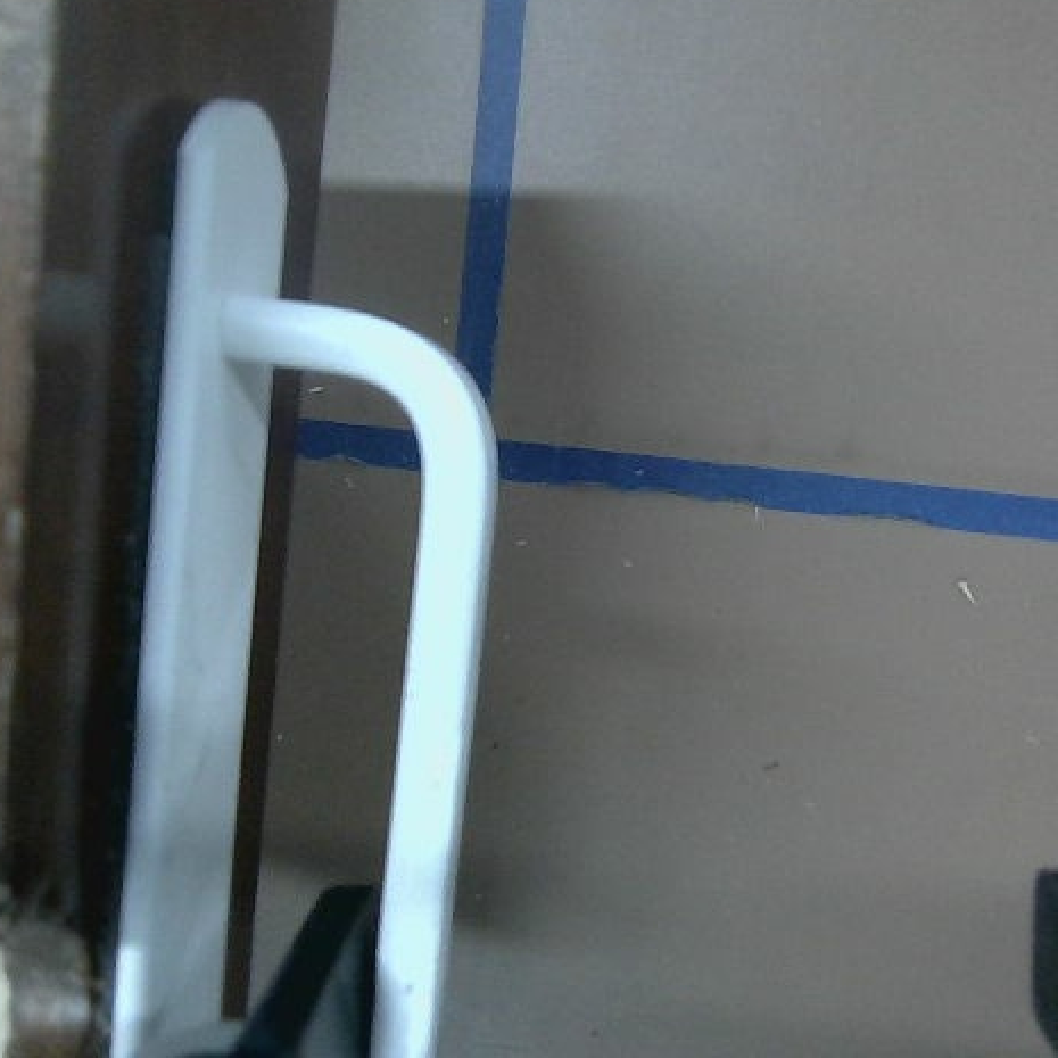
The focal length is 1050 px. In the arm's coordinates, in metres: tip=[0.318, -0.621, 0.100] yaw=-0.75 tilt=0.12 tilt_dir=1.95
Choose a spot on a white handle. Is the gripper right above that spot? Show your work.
White handle: pixel (440, 558)
Spot straight below the gripper: (720, 731)
Offset right in the picture ≈ -0.031 m
Offset up in the picture ≈ 0.056 m
Picture right, in the arm's axes = (cos(yaw), sin(yaw)) = (cos(-0.75), sin(-0.75)) = (0.732, -0.682)
Picture up, in the arm's axes = (-sin(yaw), cos(yaw)) = (0.682, 0.732)
Move = offset right × picture right + offset up × picture up = -0.031 × (0.732, -0.682) + 0.056 × (0.682, 0.732) = (0.016, 0.062) m
Goal = tip + move = (0.318, -0.621) + (0.016, 0.062) = (0.334, -0.559) m
Length of the move = √(0.016² + 0.062²) = 0.064 m
Lined up (within 0.02 m)? 0.064 ≥ 0.02, so no
